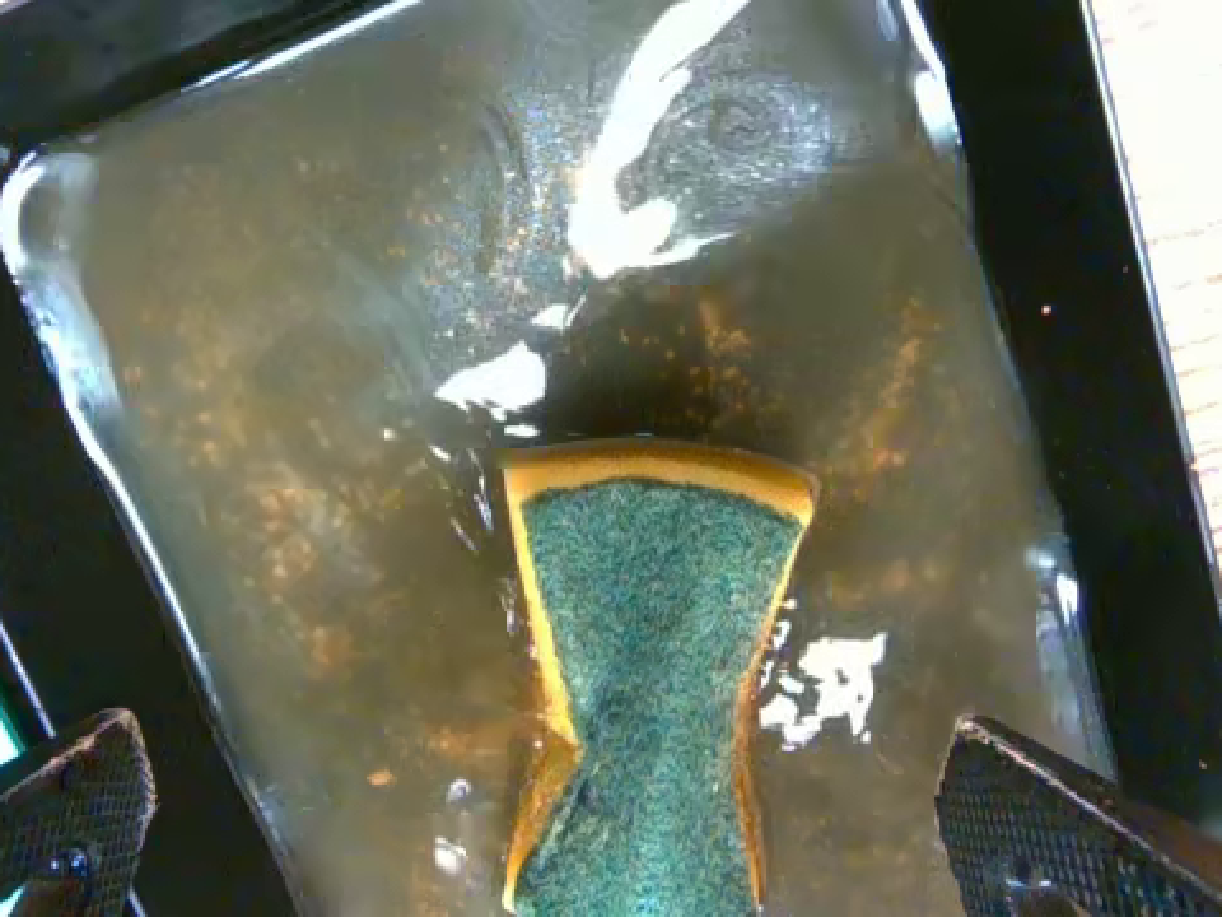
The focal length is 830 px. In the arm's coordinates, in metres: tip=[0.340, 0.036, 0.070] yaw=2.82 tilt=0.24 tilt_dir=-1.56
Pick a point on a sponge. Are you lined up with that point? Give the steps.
Sponge: pixel (653, 676)
Where the gripper would land: (562, 599)
Offset right in the picture ≈ 0.016 m
Offset up in the picture ≈ -0.014 m
Picture right, in the arm's axes = (cos(yaw), sin(yaw)) = (cos(2.82), sin(2.82)) = (-0.949, 0.316)
Picture up, in the arm's axes = (-sin(yaw), cos(yaw)) = (-0.316, -0.949)
Move = offset right · picture right + offset up · picture up = 0.016 · (-0.949, 0.316) + (-0.014) · (-0.316, -0.949) = (-0.011, 0.018) m
Target = tip + move = (0.340, 0.036) + (-0.011, 0.018) = (0.329, 0.054) m
Distance to move = √((-0.011)² + 0.018²) = 0.021 m
Lined up (within 0.02 m)? 0.021 ≥ 0.02, so no
